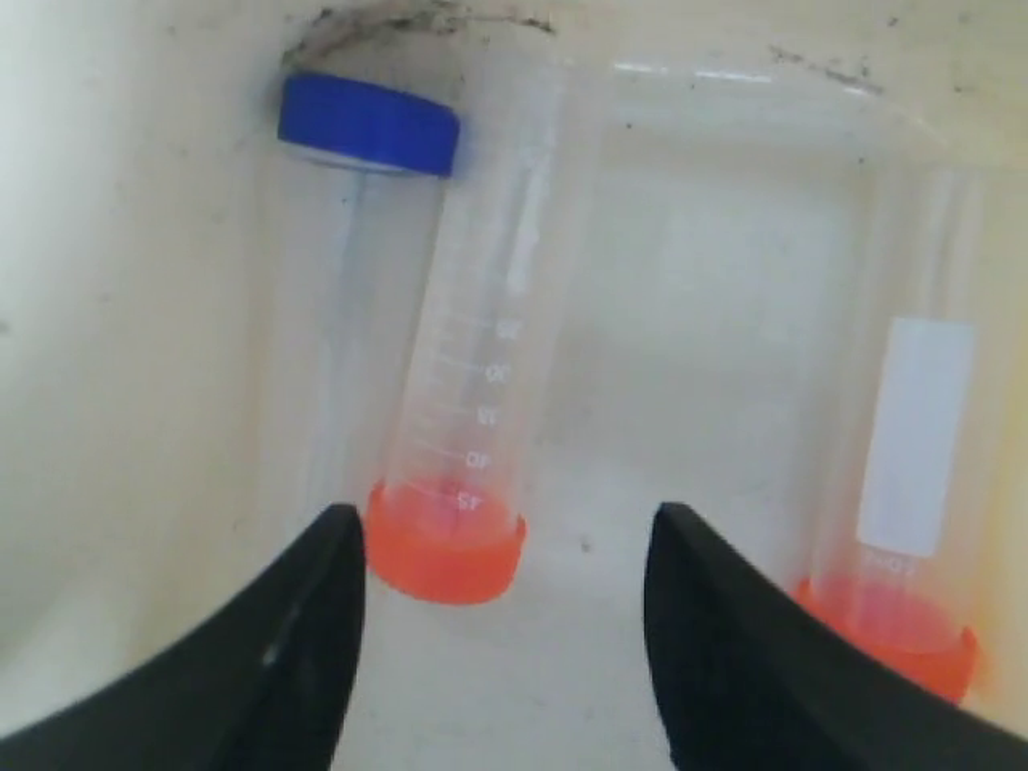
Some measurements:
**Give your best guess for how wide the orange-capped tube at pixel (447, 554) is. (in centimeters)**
3.0

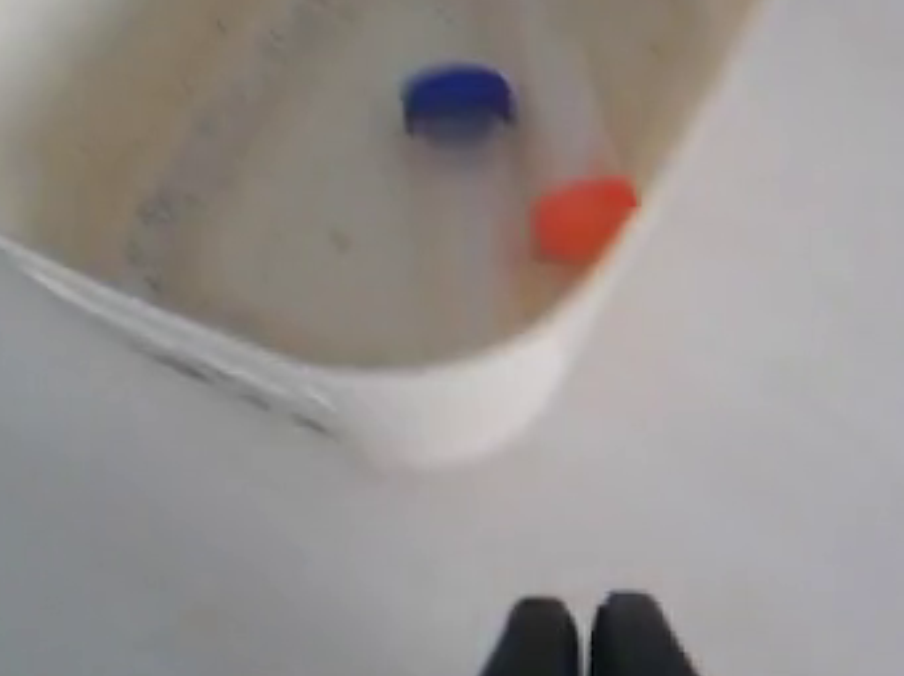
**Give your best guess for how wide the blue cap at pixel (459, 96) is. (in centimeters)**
2.6

